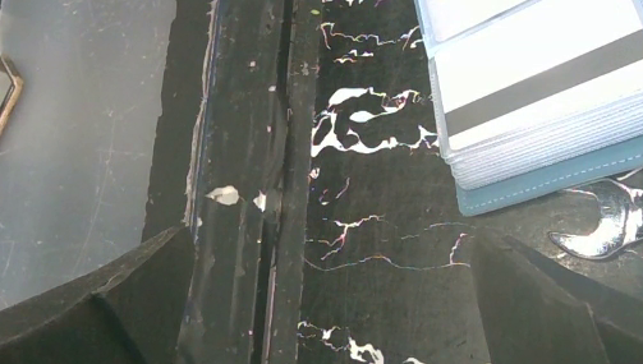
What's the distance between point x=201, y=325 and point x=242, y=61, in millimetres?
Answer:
The 3D distance between point x=201, y=325 and point x=242, y=61 comes to 179mm.
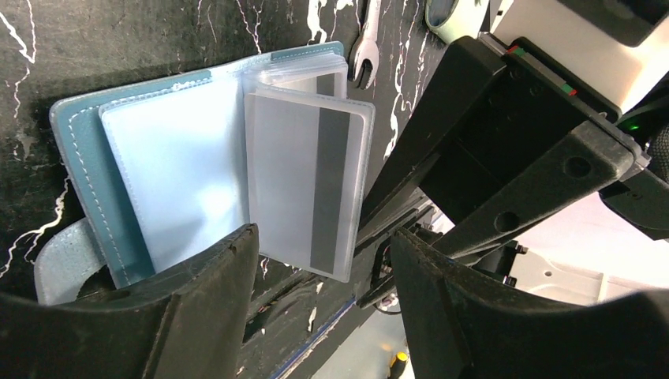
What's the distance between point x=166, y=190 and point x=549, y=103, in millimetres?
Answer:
The 3D distance between point x=166, y=190 and point x=549, y=103 comes to 149mm.
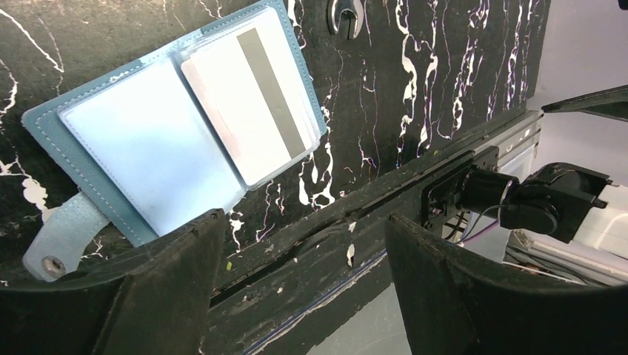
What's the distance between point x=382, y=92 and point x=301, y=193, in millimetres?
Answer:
The 3D distance between point x=382, y=92 and point x=301, y=193 comes to 125mm.
